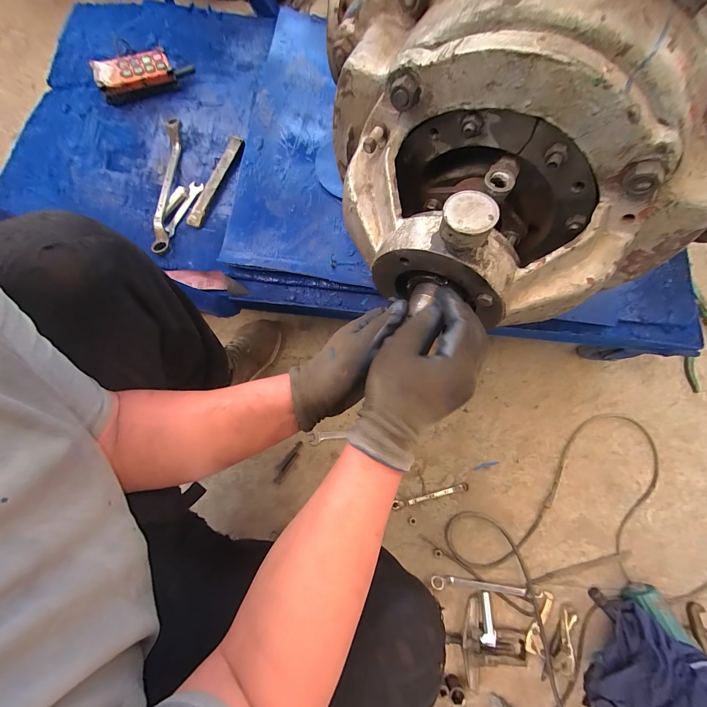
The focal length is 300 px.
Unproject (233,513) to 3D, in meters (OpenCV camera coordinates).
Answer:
(-0.286, 0.379, 0.724)

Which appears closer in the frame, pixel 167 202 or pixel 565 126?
pixel 565 126

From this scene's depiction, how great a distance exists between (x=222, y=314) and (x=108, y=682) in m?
0.520

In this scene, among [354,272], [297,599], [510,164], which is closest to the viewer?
[297,599]

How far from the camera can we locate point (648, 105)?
0.244 m

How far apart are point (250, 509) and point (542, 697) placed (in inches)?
29.27

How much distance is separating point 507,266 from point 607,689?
2.657 feet

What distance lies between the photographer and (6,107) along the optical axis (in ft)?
3.130

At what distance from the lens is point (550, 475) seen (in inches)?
30.06

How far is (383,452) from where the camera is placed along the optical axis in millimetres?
263

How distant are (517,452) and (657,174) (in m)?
0.675

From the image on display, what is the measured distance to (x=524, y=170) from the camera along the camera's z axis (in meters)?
0.327

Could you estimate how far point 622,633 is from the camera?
600mm

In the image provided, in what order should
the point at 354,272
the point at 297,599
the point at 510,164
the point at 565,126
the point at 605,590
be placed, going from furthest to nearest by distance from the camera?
the point at 605,590 → the point at 354,272 → the point at 510,164 → the point at 565,126 → the point at 297,599

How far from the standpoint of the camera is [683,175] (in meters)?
0.289

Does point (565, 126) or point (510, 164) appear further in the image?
point (510, 164)

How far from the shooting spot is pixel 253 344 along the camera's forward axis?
74.7cm

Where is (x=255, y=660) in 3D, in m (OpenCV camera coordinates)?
(-0.072, 0.226, 0.225)

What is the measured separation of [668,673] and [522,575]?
0.791ft

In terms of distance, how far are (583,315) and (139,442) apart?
764 millimetres

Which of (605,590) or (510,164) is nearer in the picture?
(510,164)

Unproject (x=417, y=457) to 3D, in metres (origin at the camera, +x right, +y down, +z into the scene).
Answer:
(0.160, 0.261, 0.763)

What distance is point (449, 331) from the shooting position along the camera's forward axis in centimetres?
27.6
